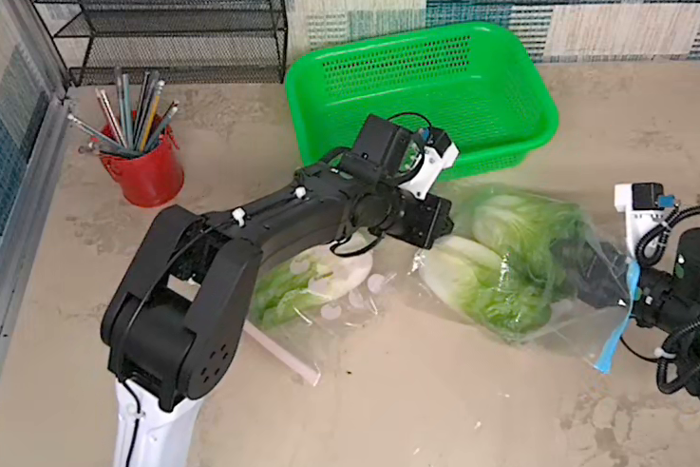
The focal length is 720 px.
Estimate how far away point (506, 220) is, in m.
0.93
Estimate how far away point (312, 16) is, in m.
1.18
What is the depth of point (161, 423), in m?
0.57
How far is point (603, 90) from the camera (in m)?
1.20
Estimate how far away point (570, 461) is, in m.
0.83
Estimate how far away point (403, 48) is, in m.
1.15
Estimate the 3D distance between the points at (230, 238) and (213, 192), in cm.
51.6
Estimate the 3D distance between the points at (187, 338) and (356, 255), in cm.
35.3
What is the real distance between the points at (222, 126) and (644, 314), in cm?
69.2
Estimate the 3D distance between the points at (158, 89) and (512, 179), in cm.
52.3
